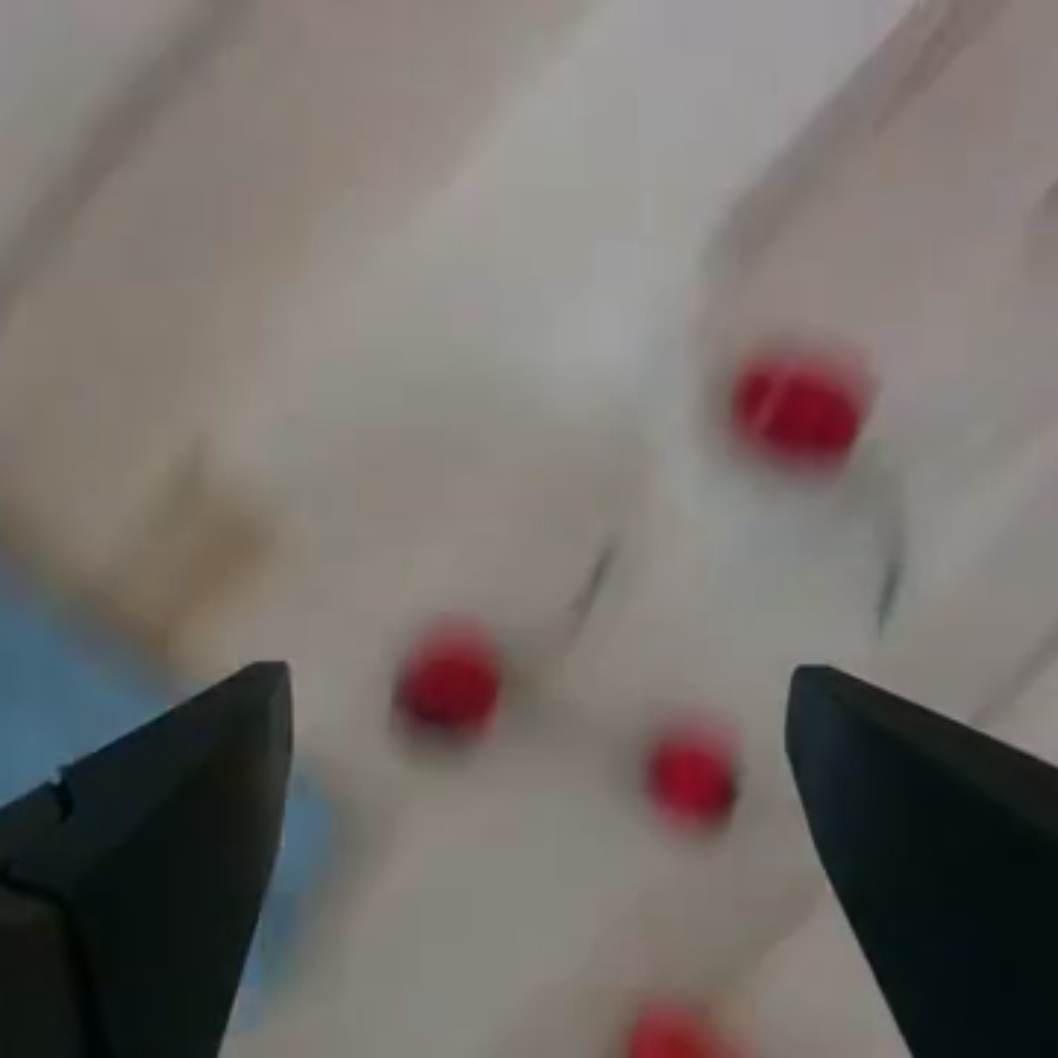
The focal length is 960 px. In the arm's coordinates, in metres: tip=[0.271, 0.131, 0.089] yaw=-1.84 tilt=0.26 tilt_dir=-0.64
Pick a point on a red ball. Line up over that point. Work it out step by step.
Red ball: at (445, 700)
Going straight down, the gripper lands at: (469, 586)
Error right in the image ≈ -0.006 m
Error up in the image ≈ -0.021 m
Image right, in the arm's axes = (cos(yaw), sin(yaw)) = (cos(-1.84), sin(-1.84)) = (-0.266, -0.964)
Image up, in the arm's axes = (-sin(yaw), cos(yaw)) = (0.964, -0.266)
Move = error right × image right + error up × image up = -0.006 × (-0.266, -0.964) + (-0.021) × (0.964, -0.266) = (-0.019, 0.011) m
Goal = tip + move = (0.271, 0.131) + (-0.019, 0.011) = (0.252, 0.142) m
Distance to move = √((-0.019)² + 0.011²) = 0.022 m
Lined up before moving (within 0.02 m)? 0.022 ≥ 0.02, so no
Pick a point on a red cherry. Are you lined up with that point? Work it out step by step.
Red cherry: at (797, 395)
Going straight down, the gripper lands at: (469, 586)
Error right in the image ≈ 0.059 m
Error up in the image ≈ 0.038 m
Image right, in the arm's axes = (cos(yaw), sin(yaw)) = (cos(-1.84), sin(-1.84)) = (-0.266, -0.964)
Image up, in the arm's axes = (-sin(yaw), cos(yaw)) = (0.964, -0.266)
Move = error right × image right + error up × image up = 0.059 × (-0.266, -0.964) + 0.038 × (0.964, -0.266) = (0.021, -0.067) m
Goal = tip + move = (0.271, 0.131) + (0.021, -0.067) = (0.292, 0.064) m
Distance to move = √(0.021² + (-0.067)²) = 0.070 m
Lined up (within 0.02 m)? 0.070 ≥ 0.02, so no
